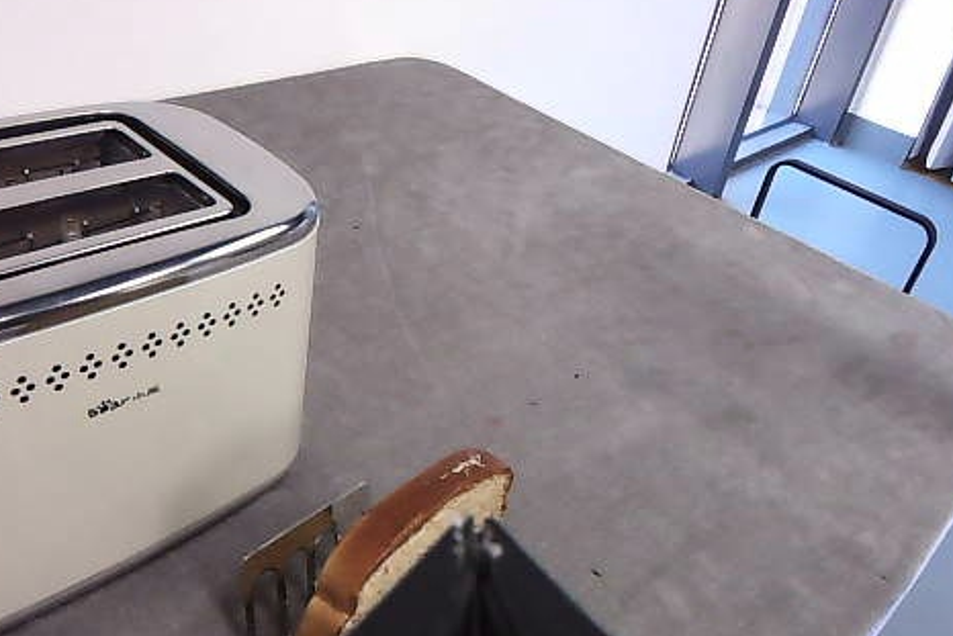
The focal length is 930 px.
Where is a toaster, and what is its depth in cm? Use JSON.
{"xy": [54, 422], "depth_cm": 36.9}
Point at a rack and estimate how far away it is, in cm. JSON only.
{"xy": [289, 575], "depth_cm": 47.8}
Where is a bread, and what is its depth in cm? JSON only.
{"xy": [410, 526], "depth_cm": 34.1}
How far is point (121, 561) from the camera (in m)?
0.45
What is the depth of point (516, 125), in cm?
102.1
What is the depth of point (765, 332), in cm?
77.2
